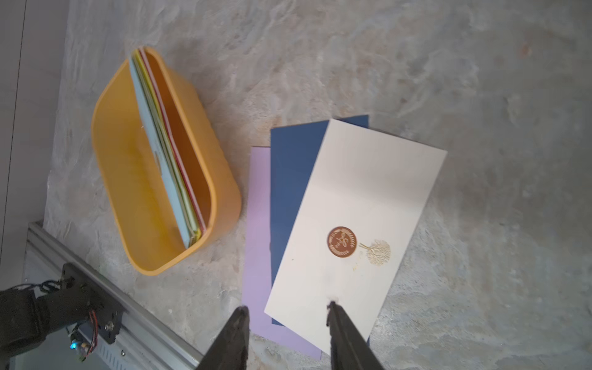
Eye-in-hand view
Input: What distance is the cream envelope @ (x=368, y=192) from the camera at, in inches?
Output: 8.5
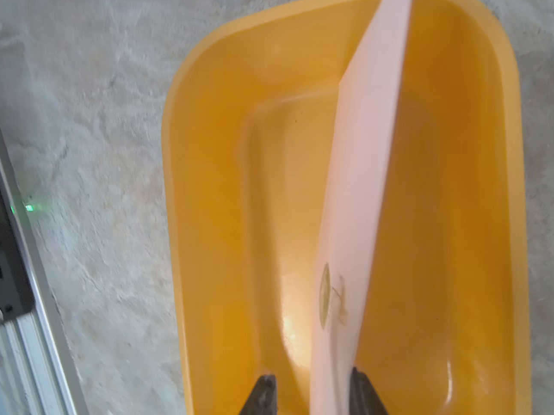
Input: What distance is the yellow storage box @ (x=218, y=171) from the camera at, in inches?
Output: 8.1
